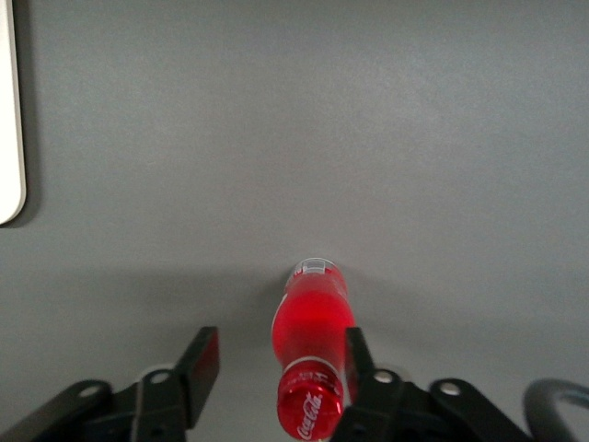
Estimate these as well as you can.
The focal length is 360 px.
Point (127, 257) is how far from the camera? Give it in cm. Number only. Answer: 32.9
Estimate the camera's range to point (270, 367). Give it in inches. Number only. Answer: 13.1
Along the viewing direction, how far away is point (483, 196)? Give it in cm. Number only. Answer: 31.2
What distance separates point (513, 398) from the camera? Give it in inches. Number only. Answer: 12.9
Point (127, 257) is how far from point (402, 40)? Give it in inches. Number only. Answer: 12.3
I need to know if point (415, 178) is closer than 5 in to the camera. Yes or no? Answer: no
